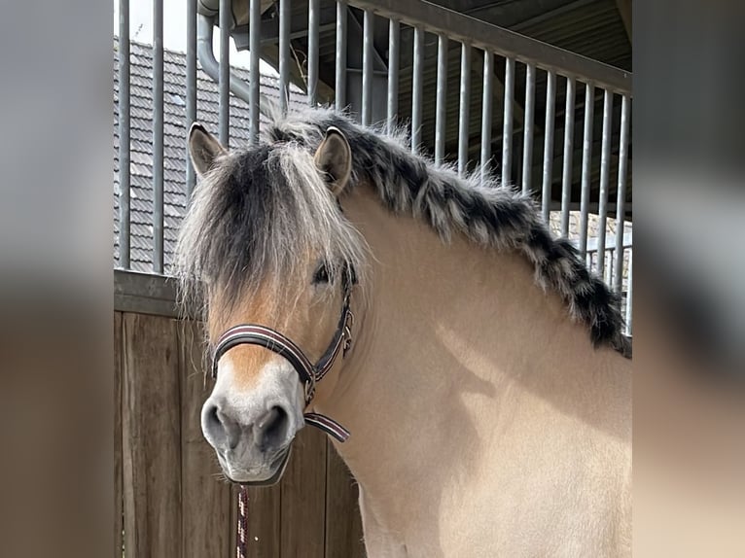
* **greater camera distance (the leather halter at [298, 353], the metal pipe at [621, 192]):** the metal pipe
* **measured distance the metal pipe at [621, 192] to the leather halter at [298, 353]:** 1.87m
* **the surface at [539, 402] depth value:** 2.44m
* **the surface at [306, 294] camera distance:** 2.32m
